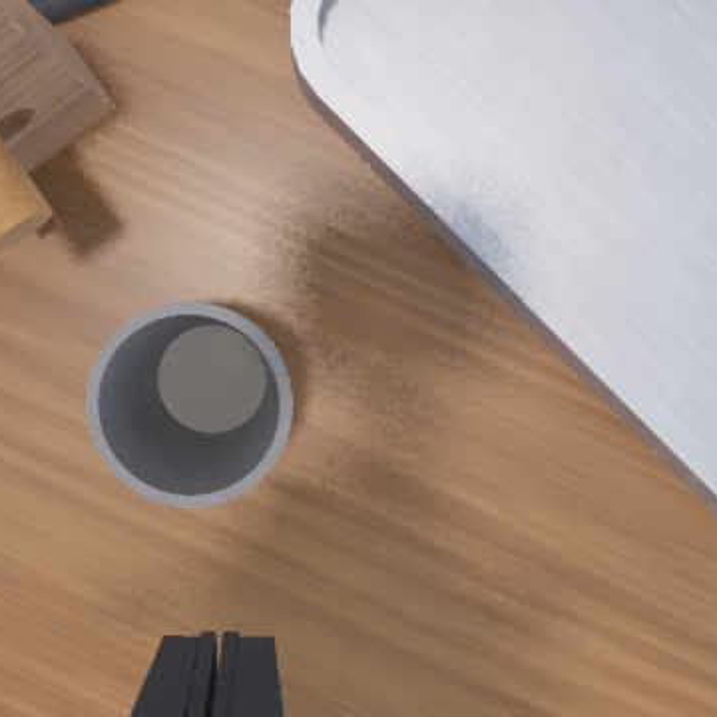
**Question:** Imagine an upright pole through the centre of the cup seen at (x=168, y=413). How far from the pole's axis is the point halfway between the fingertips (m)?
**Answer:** 0.03

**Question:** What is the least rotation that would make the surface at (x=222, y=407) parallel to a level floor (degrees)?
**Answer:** 0

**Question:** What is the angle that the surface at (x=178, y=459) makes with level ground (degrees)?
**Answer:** 83

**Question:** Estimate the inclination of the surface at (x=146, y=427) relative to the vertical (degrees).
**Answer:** 7

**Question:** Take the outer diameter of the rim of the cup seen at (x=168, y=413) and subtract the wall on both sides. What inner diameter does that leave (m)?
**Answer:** 0.04

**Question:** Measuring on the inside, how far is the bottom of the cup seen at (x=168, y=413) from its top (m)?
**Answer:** 0.05

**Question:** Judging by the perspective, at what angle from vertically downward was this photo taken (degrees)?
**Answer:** 6

